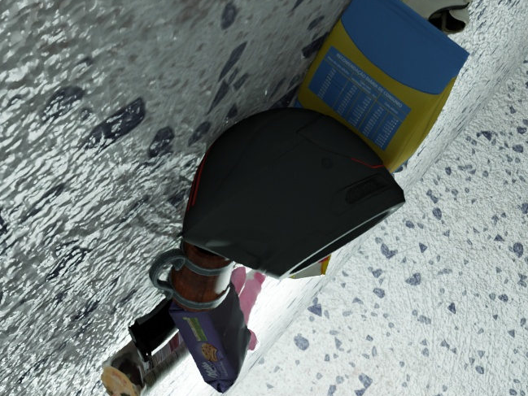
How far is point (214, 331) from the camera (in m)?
1.040
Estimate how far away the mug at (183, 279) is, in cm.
95.2
